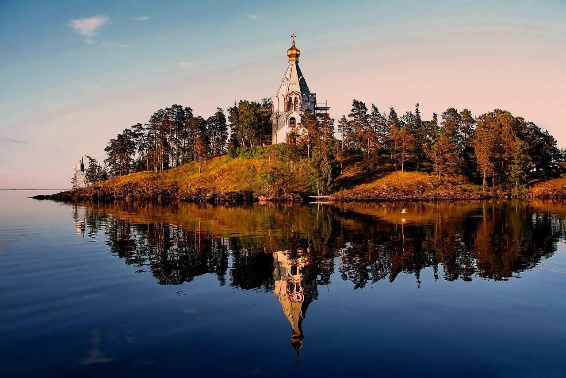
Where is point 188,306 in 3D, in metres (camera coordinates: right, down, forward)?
(-3.66, 4.53, 14.85)

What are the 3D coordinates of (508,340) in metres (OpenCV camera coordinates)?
(6.68, 4.48, 11.40)

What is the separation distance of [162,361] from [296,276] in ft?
30.9

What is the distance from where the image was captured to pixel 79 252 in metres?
26.3

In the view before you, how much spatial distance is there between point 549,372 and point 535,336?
2310 mm

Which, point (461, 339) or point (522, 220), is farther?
point (522, 220)

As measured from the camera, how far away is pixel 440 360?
10.3m

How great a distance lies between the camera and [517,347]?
11.0m

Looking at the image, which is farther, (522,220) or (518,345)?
(522,220)

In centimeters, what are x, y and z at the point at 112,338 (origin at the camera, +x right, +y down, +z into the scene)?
(-528, 461, 1189)

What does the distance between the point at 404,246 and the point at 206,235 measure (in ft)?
54.8

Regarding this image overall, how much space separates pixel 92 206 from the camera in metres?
76.1

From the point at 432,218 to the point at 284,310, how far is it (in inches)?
1372

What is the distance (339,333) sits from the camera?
12086 millimetres

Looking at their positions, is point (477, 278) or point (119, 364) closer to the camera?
point (119, 364)

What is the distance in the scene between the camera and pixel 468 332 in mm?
12039

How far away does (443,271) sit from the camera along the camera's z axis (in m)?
19.8

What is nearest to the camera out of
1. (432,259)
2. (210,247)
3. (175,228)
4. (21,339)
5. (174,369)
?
(174,369)

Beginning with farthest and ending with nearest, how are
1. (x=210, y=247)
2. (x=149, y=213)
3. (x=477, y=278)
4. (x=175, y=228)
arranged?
1. (x=149, y=213)
2. (x=175, y=228)
3. (x=210, y=247)
4. (x=477, y=278)

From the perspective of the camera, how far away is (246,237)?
104 feet

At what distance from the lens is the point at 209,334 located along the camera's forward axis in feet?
39.8

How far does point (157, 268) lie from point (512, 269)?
18969 millimetres

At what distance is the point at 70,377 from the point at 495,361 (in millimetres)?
10913
